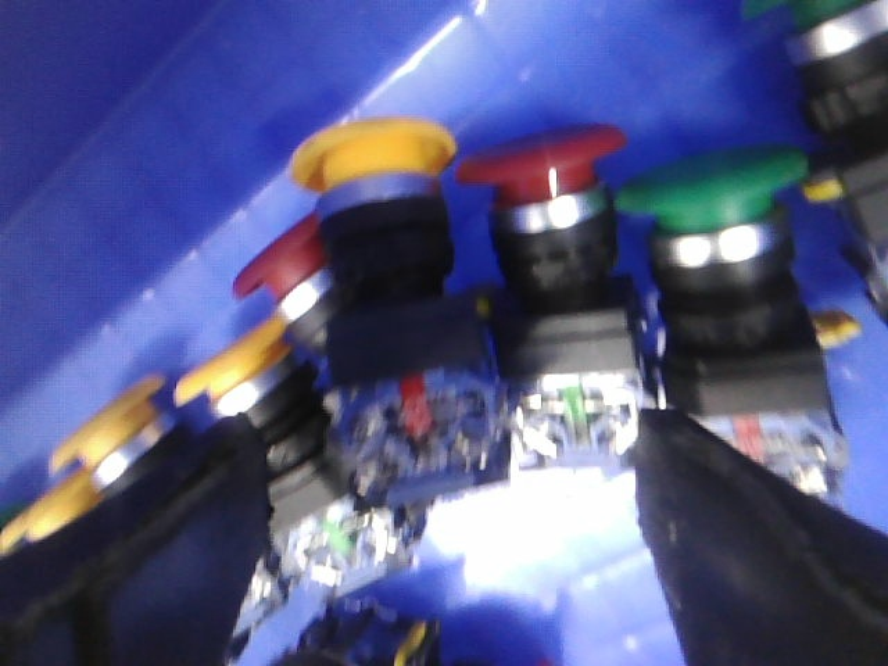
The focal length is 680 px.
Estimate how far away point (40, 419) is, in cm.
24.1
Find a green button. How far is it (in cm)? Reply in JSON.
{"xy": [712, 188], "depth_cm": 13.4}
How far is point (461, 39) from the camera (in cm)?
17.4
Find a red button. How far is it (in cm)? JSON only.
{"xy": [543, 149], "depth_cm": 14.4}
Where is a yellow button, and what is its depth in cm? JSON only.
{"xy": [371, 149], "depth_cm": 15.7}
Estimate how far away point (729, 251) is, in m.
0.134
